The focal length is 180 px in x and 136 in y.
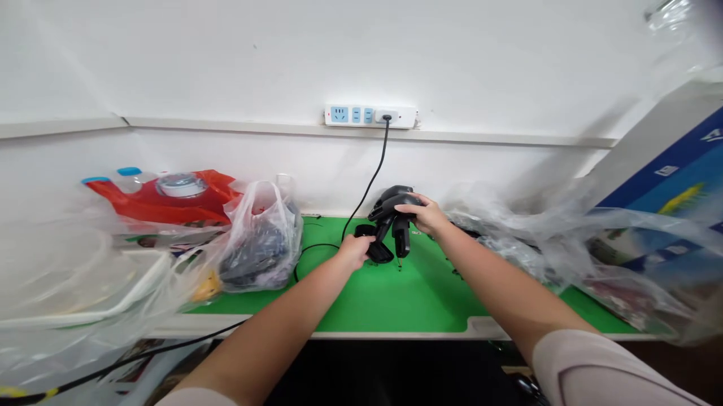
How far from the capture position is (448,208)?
0.54 meters

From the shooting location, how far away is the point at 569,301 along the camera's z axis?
14.98 inches

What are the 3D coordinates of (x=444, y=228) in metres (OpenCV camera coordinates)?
(0.156, 0.067, 0.351)

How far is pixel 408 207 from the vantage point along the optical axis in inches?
14.80

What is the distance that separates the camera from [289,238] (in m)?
0.38

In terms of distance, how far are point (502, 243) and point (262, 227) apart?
542 mm

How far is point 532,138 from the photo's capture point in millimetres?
429

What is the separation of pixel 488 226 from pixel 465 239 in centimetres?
22.8

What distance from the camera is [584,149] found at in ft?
1.46

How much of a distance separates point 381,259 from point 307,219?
0.30 m

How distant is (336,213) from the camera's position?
57.3 cm

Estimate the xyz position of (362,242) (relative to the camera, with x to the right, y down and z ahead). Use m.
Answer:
(-0.006, 0.111, 0.375)

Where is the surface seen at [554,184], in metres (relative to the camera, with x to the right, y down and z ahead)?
(0.511, -0.066, 0.481)

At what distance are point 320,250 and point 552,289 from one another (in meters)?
0.50

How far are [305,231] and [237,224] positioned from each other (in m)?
0.21

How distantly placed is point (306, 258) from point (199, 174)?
33.8 centimetres

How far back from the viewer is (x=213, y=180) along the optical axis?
1.221 ft

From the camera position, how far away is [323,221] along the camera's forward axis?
55.6cm
